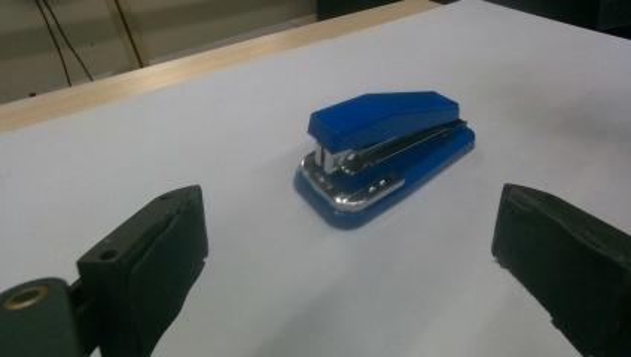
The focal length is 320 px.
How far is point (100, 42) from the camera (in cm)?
114.8
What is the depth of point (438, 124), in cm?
21.1
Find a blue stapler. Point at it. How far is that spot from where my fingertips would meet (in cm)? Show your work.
Where the fingertips would meet: pixel (343, 200), depth: about 11.4 cm
Blue stapler: pixel (390, 137), depth: about 18.5 cm
Ahead = object depth - fingertip depth = 18.5 - 11.4 = 7.1 cm
Right of the fingertips: about 3.3 cm
Down from the fingertips: about -3.1 cm
Total distance = sqrt(ahead^2 + right^2 + down^2) = sqrt(7.1^2 + 3.3^2 + (-3.1)^2) = 8.4 cm
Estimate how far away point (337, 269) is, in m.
0.167
